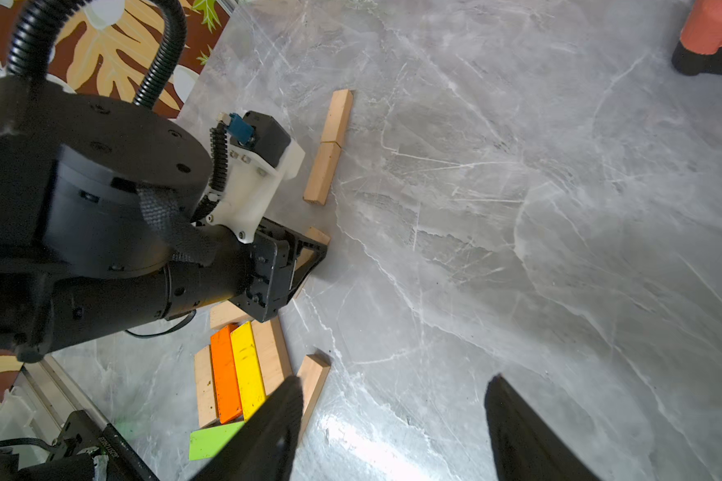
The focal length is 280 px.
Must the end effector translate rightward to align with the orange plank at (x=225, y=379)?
no

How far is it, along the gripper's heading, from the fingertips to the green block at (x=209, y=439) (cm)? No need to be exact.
10 cm or so.

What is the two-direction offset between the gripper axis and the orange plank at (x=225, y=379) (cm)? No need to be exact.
Move 18 cm left and 18 cm down.

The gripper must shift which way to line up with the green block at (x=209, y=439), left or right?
Left, I think.

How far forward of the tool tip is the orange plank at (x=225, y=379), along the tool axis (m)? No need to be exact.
Estimated 0.14 m.

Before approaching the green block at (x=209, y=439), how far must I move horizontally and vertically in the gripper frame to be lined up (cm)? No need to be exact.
Shift 19 cm left and 22 cm down.

